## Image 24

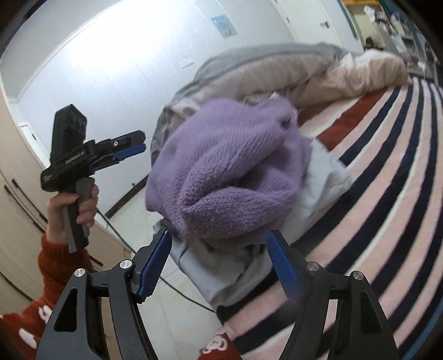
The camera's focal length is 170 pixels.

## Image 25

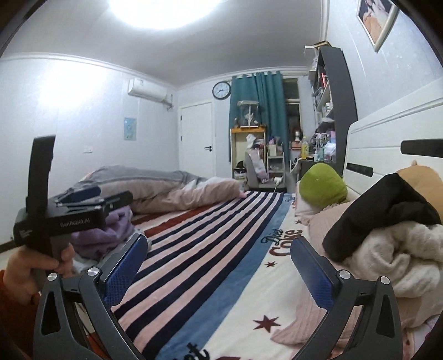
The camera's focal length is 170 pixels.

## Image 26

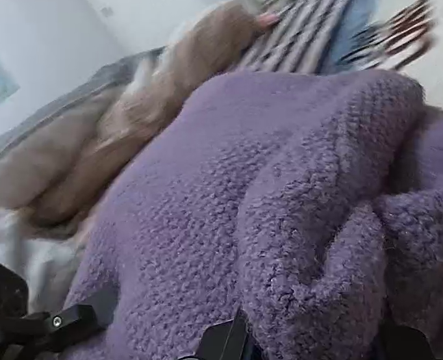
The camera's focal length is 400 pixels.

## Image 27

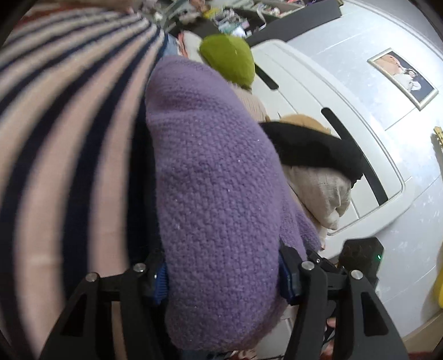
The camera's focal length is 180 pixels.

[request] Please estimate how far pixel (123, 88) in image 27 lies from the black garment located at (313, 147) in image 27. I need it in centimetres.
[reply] 42.2 cm
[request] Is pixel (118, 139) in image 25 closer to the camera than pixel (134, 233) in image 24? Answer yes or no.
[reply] No
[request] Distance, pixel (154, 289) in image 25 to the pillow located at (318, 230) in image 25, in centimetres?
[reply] 59.7 cm
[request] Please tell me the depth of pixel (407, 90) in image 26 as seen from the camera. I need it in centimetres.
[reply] 13.4 cm
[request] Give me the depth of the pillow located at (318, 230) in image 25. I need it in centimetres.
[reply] 56.2 cm
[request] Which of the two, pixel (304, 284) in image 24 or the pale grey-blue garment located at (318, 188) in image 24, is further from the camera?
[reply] The pale grey-blue garment located at (318, 188) in image 24
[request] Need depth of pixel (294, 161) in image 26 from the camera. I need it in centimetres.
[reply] 12.1 cm
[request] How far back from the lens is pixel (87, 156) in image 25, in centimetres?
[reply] 203.1 cm
